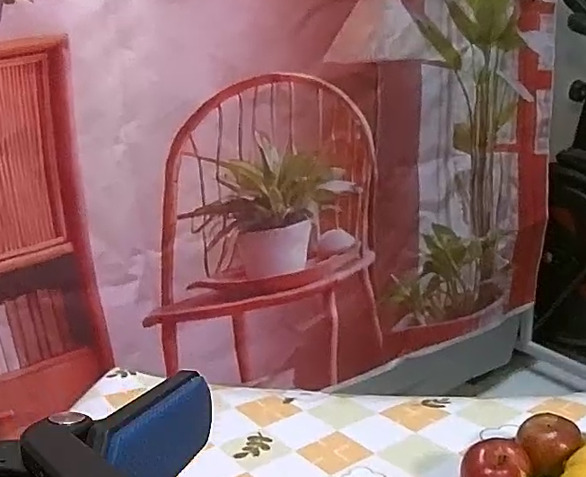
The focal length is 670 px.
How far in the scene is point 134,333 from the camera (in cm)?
102.7

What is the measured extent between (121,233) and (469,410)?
56.3 centimetres

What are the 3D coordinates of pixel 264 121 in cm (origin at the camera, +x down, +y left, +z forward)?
(-18.5, 4.8, 106.4)

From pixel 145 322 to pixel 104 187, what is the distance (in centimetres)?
22.3

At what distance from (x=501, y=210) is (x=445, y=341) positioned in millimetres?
314

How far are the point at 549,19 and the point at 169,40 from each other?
0.87 metres

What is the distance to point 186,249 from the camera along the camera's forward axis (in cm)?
104.9

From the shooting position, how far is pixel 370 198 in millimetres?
1228

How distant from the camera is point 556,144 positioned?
1.55 metres

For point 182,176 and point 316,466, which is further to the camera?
point 182,176

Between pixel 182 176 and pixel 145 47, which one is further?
pixel 182 176

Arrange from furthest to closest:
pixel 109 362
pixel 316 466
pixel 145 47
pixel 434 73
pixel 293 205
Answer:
pixel 434 73 → pixel 293 205 → pixel 109 362 → pixel 145 47 → pixel 316 466

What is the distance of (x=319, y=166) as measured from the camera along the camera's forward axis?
45.12 inches

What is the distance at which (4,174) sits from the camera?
0.86 meters

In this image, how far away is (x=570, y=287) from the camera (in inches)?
61.64

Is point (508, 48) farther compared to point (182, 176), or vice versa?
point (508, 48)

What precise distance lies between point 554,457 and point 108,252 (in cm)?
69.0

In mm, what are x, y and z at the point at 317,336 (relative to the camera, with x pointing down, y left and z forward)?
(179, -42, 1229)

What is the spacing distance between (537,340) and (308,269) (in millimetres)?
806

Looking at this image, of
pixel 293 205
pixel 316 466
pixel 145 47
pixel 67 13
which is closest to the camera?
pixel 316 466

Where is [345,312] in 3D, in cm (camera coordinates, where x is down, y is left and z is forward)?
(13.7, -9.6, 125.2)

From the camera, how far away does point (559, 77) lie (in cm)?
150.8

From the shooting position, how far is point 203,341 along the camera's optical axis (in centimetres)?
110.5
